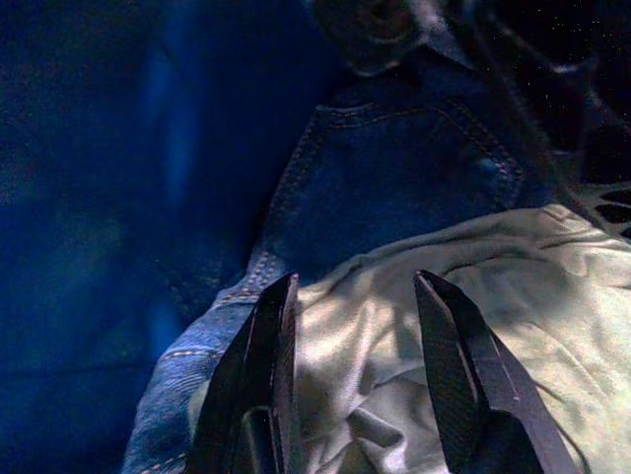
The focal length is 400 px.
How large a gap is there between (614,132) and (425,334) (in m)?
0.061

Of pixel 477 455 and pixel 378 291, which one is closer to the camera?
pixel 477 455

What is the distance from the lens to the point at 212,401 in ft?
0.233

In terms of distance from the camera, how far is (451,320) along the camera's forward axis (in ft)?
0.281

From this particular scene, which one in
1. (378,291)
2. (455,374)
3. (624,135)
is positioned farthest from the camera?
(378,291)

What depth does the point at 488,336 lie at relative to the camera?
0.081 meters

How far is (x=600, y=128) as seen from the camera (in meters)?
0.063

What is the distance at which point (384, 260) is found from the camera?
15.2 cm

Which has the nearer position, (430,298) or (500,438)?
(500,438)

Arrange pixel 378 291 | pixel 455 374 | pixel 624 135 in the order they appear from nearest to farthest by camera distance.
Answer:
1. pixel 624 135
2. pixel 455 374
3. pixel 378 291

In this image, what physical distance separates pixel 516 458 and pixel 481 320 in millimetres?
28

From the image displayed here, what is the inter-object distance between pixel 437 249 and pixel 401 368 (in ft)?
0.165

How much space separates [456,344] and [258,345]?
0.132 ft

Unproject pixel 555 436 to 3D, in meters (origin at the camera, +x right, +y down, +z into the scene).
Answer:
(0.038, 0.032, 0.063)

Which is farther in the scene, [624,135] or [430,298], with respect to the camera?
[430,298]

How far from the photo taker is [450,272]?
5.73 inches

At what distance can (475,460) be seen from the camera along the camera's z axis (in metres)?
0.073

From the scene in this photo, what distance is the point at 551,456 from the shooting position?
0.061m

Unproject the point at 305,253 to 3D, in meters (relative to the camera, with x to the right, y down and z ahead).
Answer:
(-0.005, 0.010, 0.200)

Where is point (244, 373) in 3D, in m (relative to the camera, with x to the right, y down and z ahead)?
(-0.013, 0.026, 0.076)

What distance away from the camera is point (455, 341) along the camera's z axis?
0.081 m
